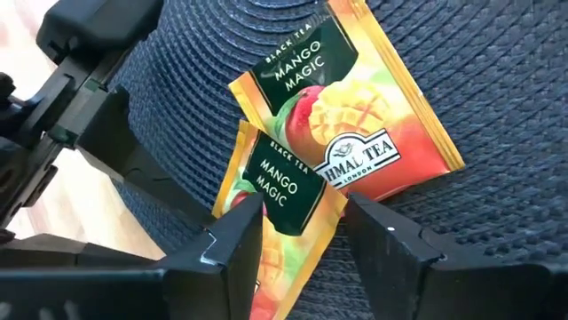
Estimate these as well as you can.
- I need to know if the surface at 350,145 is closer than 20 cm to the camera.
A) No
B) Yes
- B) Yes
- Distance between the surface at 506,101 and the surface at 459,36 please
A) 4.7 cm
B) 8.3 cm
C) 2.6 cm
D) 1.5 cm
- C) 2.6 cm
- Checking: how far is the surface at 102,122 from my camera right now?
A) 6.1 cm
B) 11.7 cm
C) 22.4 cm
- B) 11.7 cm
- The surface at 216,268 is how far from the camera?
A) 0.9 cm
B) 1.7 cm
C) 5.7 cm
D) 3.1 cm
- C) 5.7 cm
